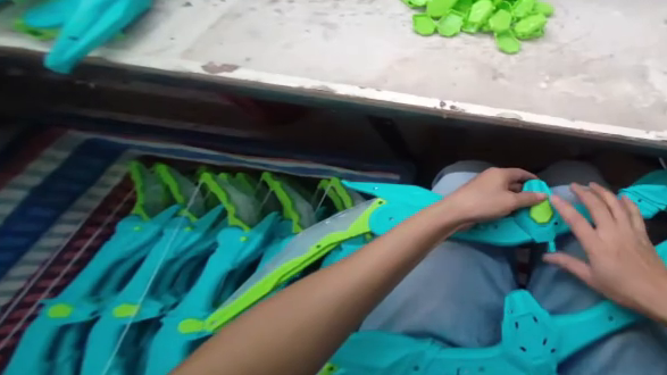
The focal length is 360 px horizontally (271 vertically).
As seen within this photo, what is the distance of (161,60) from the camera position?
0.449 meters

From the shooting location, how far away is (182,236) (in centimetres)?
93.4

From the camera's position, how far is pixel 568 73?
313mm

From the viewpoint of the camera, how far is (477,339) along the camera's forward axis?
391 millimetres

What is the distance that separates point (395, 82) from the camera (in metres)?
0.372

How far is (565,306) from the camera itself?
1.182ft

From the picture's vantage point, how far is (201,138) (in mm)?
862

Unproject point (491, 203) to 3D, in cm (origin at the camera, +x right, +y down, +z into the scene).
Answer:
(13.1, 2.7, 32.6)

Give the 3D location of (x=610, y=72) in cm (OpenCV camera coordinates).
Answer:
(27.3, -15.2, 29.9)

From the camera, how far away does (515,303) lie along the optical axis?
0.357 metres

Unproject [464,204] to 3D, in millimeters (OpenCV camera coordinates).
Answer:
(105, 26, 324)

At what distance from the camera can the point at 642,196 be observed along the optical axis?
32.6cm

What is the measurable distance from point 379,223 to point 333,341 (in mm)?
137
